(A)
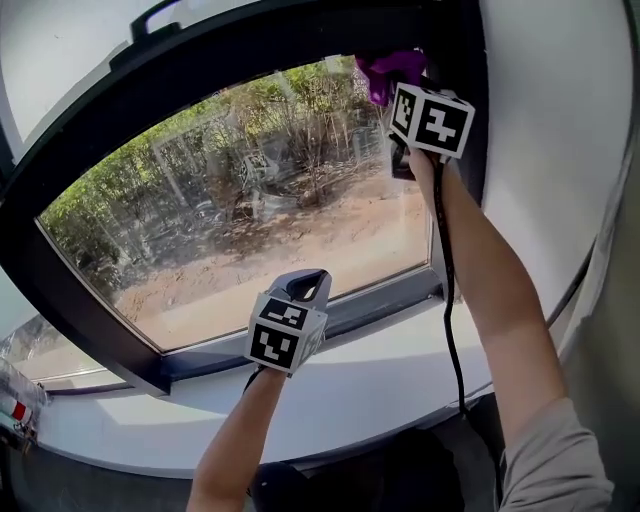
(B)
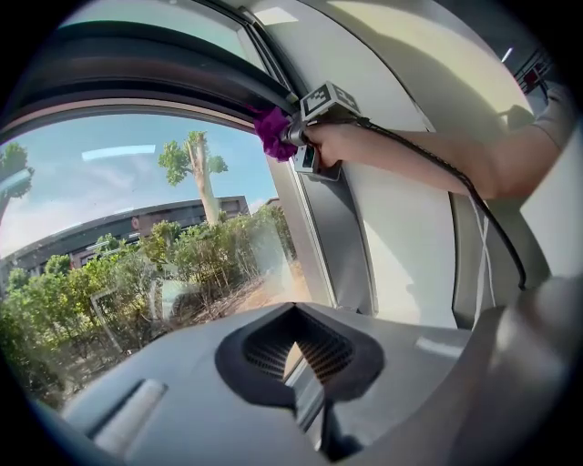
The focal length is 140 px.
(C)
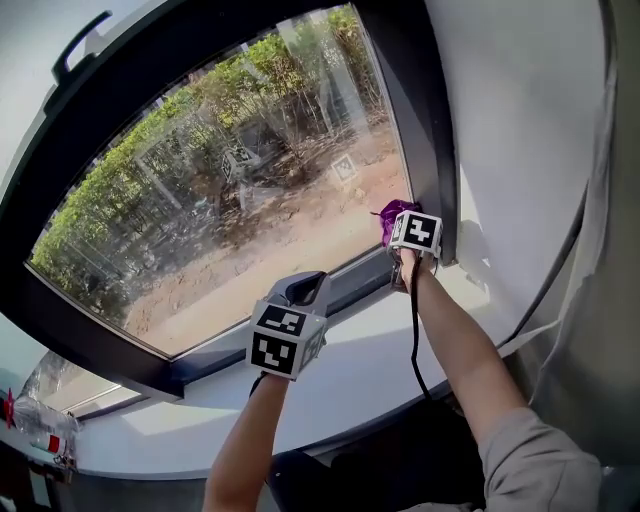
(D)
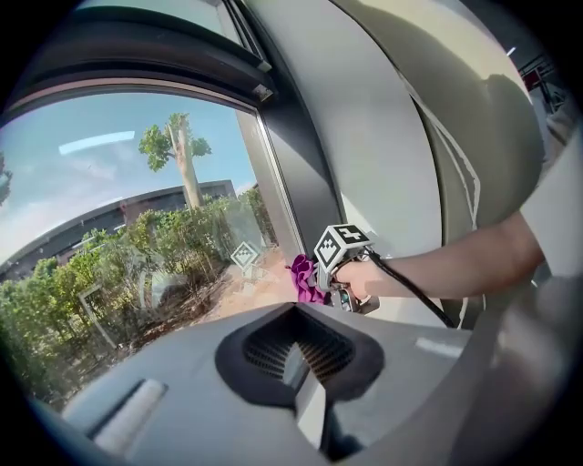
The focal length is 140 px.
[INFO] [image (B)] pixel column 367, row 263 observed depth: 0.352 m.
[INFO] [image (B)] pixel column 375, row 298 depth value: 0.360 m.
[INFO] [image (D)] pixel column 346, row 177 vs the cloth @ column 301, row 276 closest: Pixel column 346, row 177.
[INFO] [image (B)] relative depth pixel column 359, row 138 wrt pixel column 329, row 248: -0.217 m.
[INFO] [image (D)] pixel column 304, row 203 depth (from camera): 0.348 m.
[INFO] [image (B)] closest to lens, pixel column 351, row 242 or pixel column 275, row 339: Pixel column 275, row 339.
